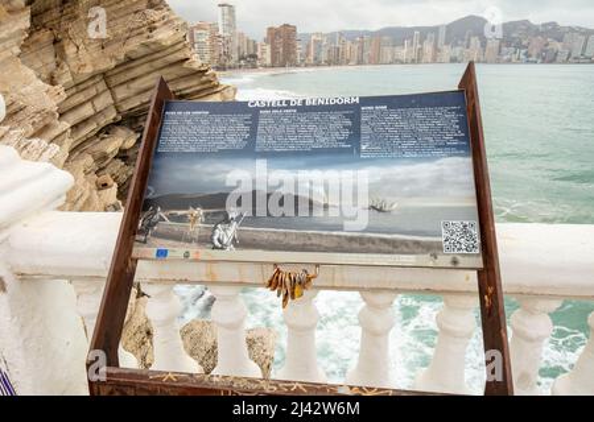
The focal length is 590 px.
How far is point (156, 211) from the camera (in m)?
1.729
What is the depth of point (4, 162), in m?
1.938
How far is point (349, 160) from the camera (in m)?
1.719
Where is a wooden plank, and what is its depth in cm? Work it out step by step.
Location: (225, 387)
Edge pixels: (98, 381), (441, 394)
Span in pixels = sqrt((441 - 98)**2 + (394 - 381)**2) = 343 px
True span ~ 85.0 cm
Depth = focal length * true span / span in pixels = 590 * 85.0 / 343 = 146.2 cm
